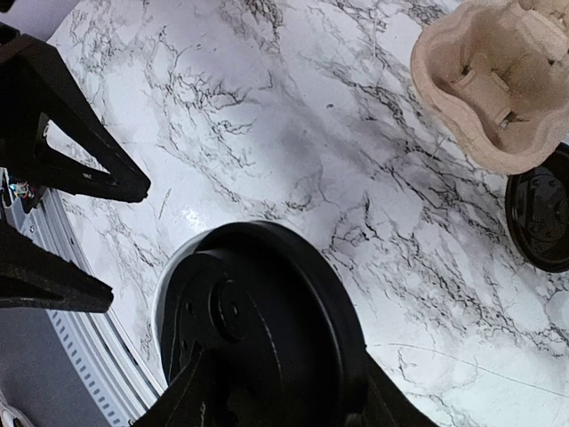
What distance separates the surface at (532, 114) from the camera?
A: 8.4 cm B: 14.2 cm
B
Given the surface at (121, 132) and the surface at (481, 100), return the one closer to the camera.
A: the surface at (121, 132) B: the surface at (481, 100)
B
Would you say the surface at (254, 20) lies more than 18 cm from where the camera is?
A: No B: Yes
B
Depth reading at the surface at (156, 370)?
A: 11.6 cm B: 17.1 cm C: 25.0 cm D: 36.7 cm
C
How far into the scene is the surface at (292, 181), counting from the camera?
A: 22.4 cm B: 12.9 cm
A
What's the distance from my viewpoint to the surface at (20, 109)?
A: 9.0 cm B: 13.7 cm
A
The surface at (254, 20) from the surface at (481, 100), distance?
A: 12.2 cm B: 20.3 cm
B
